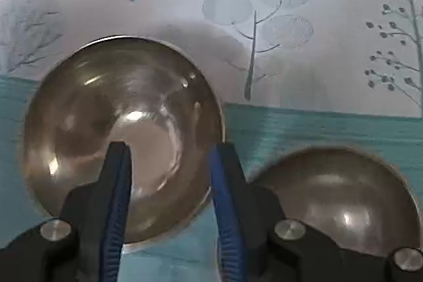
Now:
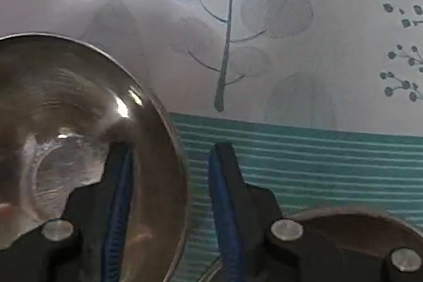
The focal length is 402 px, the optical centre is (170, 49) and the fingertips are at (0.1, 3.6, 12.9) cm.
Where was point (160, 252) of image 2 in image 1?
[199, 189]
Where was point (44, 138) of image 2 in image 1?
[119, 121]
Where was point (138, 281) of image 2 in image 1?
[180, 205]
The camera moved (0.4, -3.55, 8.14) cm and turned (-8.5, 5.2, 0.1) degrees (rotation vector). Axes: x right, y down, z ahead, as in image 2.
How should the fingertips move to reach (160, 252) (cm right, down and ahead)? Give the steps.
Match in image 1: (199, 189)
Lens distortion: too large to triangulate
Estimated depth ≈ 12.7 cm
Right of the camera ≈ -0.4 cm
Down from the camera ≈ 7.1 cm
From the fingertips = (right, down, depth) - fingertips = (-0.4, 7.1, 12.7) - (0.1, 3.6, 12.9) = (-0.5, 3.5, -0.2) cm
Between the fingers? no
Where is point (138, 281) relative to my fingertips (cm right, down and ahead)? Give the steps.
Match in image 1: (180, 205)
Lens distortion: too large to triangulate
Estimated depth ≈ 12.7 cm
Right of the camera ≈ -1.1 cm
Down from the camera ≈ 8.3 cm
From the fingertips = (right, down, depth) - fingertips = (-1.1, 8.3, 12.7) - (0.1, 3.6, 12.9) = (-1.2, 4.7, -0.2) cm
Between the fingers? no
